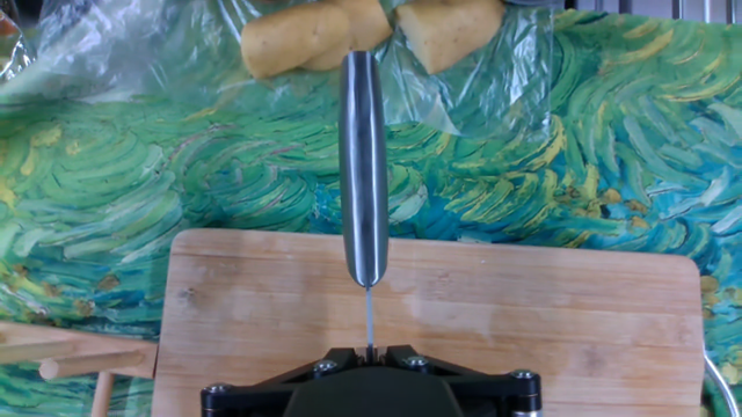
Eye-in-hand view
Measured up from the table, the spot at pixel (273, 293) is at 0.017m.
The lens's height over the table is 0.356m.
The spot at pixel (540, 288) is 0.017m above the table.
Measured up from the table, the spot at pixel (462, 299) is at 0.017m.
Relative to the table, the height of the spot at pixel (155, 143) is 0.000m.
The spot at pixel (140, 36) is 0.017m above the table.
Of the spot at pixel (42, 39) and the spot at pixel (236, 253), the spot at pixel (42, 39) is higher.
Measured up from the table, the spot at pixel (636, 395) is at 0.016m.
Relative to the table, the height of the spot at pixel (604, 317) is 0.016m.
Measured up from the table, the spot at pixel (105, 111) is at 0.000m.
